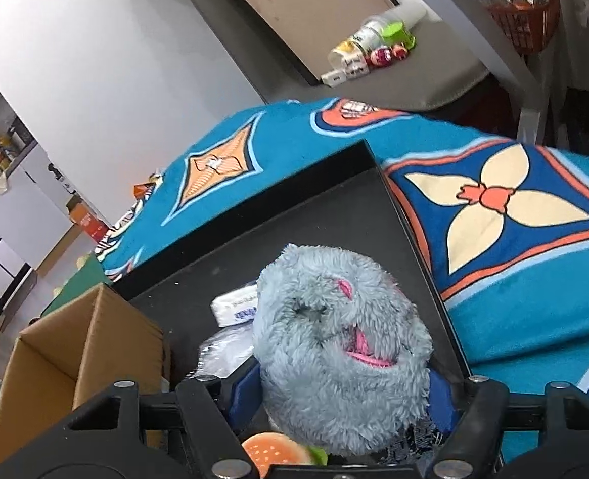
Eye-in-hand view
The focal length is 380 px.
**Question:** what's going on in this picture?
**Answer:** a gripper is holding a fluffy grey-blue plush thing over a dark surface, with a bright blue patterned cloth behind it and a cardboard box off to the left.

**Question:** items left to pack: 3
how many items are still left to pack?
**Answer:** there are 3 items left to pack.

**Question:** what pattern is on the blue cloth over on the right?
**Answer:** a cream flower with an orange centre

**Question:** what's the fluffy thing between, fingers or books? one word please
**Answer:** fingers

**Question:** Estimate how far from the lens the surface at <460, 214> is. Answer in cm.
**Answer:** about 24.8 cm

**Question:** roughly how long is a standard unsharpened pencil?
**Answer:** a standard new pencil is about 19 cm long.

